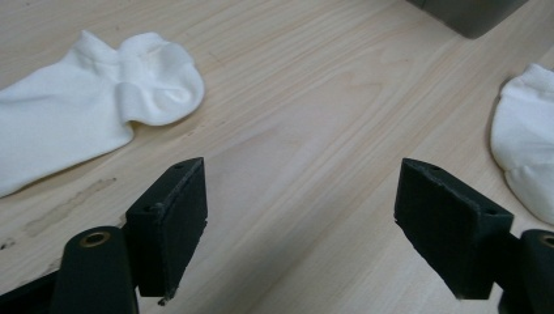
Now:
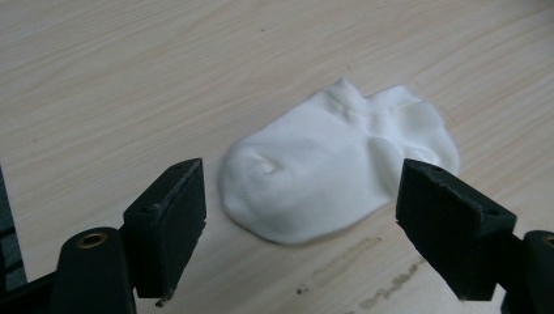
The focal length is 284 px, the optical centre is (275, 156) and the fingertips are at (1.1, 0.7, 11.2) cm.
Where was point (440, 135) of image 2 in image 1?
[188, 71]
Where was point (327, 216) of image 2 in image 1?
[39, 161]
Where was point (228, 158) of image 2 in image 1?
out of view
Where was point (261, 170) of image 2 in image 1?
out of view
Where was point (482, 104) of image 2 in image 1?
[252, 44]
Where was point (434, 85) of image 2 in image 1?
[206, 34]
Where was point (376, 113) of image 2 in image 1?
[123, 60]
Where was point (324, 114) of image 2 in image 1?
[74, 70]
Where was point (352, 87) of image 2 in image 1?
[95, 38]
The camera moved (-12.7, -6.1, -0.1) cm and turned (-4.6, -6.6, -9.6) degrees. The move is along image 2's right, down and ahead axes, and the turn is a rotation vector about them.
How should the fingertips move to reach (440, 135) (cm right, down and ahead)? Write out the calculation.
Match in image 1: (188, 71)
Lens distortion: small
Without the rotation = (188, 71) rotated by (4.6, 6.6, 9.6) degrees = (238, 37)
Shift in x = 238 - 440 = -202 px
Pixels from centre = 238 - 275 = -37 px
Depth = (focal length * move right - pixels from centre * move ahead) / shift = (284 * (-12.7) - (-37) * (-0.1)) / (-202) = (-3606.8 - 3.7) / (-202) = -3610.5 / (-202) = 17.9 cm
Right of the camera = (x - centre x) * depth / focal length = (440 - 275) * 17.9 / 284 = 10.4 cm
Down from the camera = (y - centre y) * depth / focal length = (135 - 156) * 17.9 / 284 = -1.3 cm
Offset = (right, down, depth) - fingertips = (10.4, -1.3, 17.9) - (1.1, 0.7, 11.2) = (9.3, -2.0, 6.7) cm
Is that point where the fingertips would close? no
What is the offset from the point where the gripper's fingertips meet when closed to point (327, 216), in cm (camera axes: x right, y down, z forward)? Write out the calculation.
Match in image 1: (39, 161)
Lens distortion: small
Without the rotation = (39, 161) rotated by (4.6, 6.6, 9.6) degrees = (92, 105)
Shift in x = 92 - 327 = -235 px
Pixels from centre = 92 - 275 = -183 px
Depth = (focal length * move right - pixels from centre * move ahead) / shift = (284 * (-12.7) - (-183) * (-0.1)) / (-235) = (-3606.8 - 18.3) / (-235) = -3625.1 / (-235) = 15.4 cm
Right of the camera = (x - centre x) * depth / focal length = (327 - 275) * 15.4 / 284 = 2.8 cm
Down from the camera = (y - centre y) * depth / focal length = (216 - 156) * 15.4 / 284 = 3.3 cm
Offset = (right, down, depth) - fingertips = (2.8, 3.3, 15.4) - (1.1, 0.7, 11.2) = (1.7, 2.6, 4.2) cm
Is that point where the fingertips would close? no
